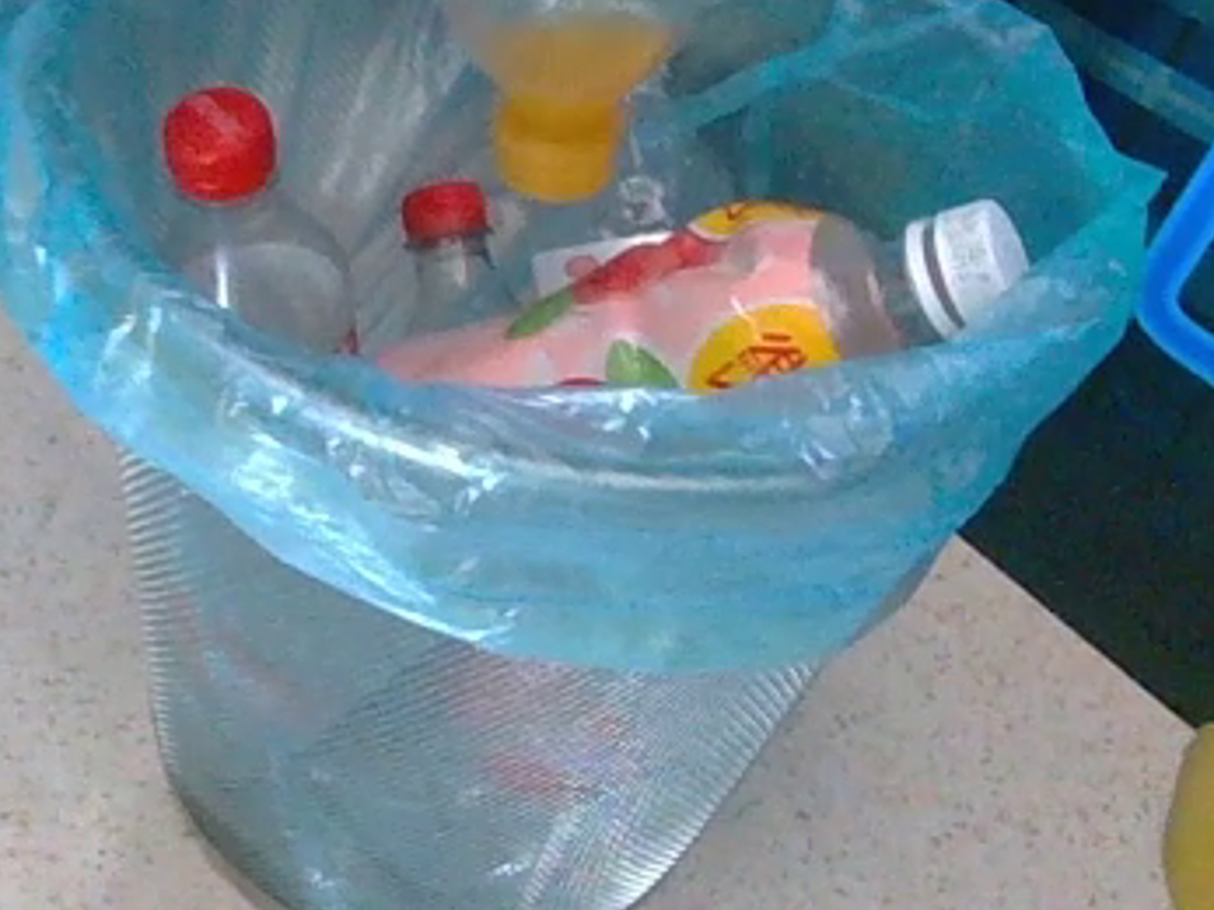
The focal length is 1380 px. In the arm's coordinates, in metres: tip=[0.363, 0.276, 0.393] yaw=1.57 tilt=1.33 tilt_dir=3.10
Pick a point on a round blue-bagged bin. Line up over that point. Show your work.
Round blue-bagged bin: at (393, 785)
Going straight down, the gripper lands: below the image
Offset right in the image: about 0.018 m
Offset up in the image: about 0.142 m
Image right, in the arm's axes = (cos(yaw), sin(yaw)) = (cos(1.57), sin(1.57)) = (0.001, 1.000)
Image up, in the arm's axes = (-sin(yaw), cos(yaw)) = (-1.000, 0.001)
Move = offset right * image right + offset up * image up = 0.018 * (0.001, 1.000) + 0.142 * (-1.000, 0.001) = (-0.142, 0.018) m
New position = tip + move = (0.363, 0.276) + (-0.142, 0.018) = (0.221, 0.294) m
Length of the move = sqrt((-0.142)^2 + 0.018^2) = 0.143 m
Lined up before moving (within 0.02 m)? 0.143 >= 0.02, so no
